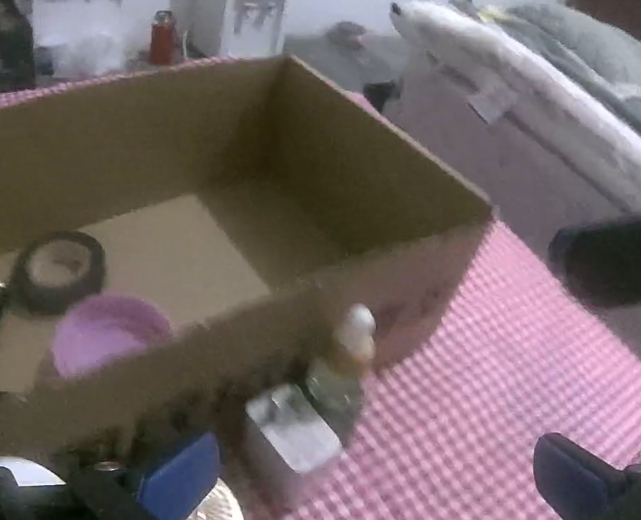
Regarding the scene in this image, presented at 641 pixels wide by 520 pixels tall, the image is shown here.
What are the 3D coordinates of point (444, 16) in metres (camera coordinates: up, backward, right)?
(0.374, -0.735, 0.176)

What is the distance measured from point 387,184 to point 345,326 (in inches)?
5.03

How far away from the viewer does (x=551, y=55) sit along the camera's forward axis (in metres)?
0.715

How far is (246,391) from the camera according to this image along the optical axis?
8.80 inches

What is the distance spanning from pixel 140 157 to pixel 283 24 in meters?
1.527

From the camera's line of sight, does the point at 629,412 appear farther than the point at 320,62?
No

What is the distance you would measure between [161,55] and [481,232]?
5.228ft

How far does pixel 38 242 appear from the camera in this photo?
1.016 feet

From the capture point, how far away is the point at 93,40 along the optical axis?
1480 millimetres

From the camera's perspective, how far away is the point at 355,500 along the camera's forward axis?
0.827 ft

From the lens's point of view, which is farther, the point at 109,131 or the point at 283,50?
the point at 283,50

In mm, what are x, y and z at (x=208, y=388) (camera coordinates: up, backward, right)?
(-49, -203, -45)

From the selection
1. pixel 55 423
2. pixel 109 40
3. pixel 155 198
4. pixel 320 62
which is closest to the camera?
pixel 55 423

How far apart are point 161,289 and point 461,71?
1.897ft

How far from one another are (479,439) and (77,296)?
251mm

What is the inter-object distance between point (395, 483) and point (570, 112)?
1.756ft

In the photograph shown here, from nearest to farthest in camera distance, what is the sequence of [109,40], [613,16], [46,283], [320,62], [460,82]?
[46,283], [460,82], [109,40], [320,62], [613,16]

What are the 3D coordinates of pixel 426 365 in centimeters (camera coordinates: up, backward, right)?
(-6.6, -32.7, 6.7)

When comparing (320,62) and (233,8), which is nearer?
(233,8)

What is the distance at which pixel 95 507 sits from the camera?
0.247 feet

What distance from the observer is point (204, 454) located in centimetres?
12.0

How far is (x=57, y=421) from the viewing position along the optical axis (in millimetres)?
158

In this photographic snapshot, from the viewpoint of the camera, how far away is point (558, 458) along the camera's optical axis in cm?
10.7
